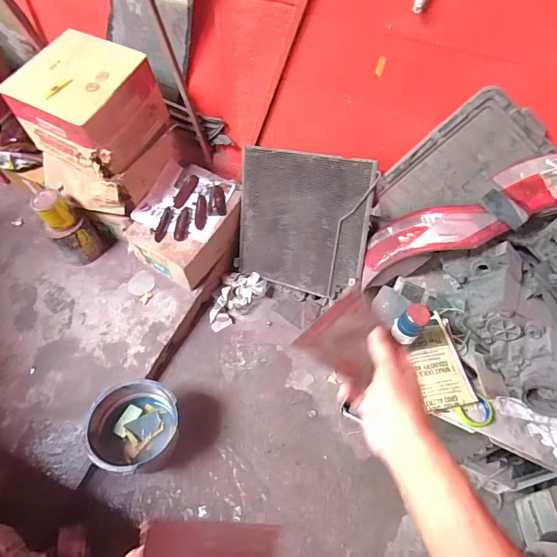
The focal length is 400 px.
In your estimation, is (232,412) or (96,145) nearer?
(96,145)

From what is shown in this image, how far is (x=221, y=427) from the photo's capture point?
1393mm

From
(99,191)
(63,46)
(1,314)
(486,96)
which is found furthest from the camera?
(1,314)

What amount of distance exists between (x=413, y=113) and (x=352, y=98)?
0.187 metres

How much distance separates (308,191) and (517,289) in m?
0.708

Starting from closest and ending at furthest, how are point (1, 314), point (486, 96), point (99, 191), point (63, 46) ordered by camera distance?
point (486, 96)
point (63, 46)
point (99, 191)
point (1, 314)

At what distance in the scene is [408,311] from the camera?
0.989m

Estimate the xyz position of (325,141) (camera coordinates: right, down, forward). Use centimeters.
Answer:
(15.9, -46.4, 133.7)

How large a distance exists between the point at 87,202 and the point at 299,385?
1016 millimetres

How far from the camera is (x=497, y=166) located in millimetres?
1123

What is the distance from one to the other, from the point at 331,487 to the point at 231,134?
4.194ft

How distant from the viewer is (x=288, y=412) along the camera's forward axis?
1.410 metres

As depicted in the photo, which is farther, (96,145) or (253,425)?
(253,425)

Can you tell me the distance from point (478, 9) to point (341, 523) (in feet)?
4.683

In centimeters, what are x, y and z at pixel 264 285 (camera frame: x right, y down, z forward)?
(-5.9, 2.9, 165.3)

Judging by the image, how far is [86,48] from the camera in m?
1.179

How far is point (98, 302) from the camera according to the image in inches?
60.52

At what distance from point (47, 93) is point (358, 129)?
0.931 metres

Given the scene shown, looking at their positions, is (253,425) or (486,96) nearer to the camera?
(486,96)

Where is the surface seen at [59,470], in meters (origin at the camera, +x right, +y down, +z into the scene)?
(-0.695, 0.608, 1.254)

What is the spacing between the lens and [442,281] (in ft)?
4.280

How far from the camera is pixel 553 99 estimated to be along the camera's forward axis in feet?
3.230

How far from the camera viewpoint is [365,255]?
1371 millimetres
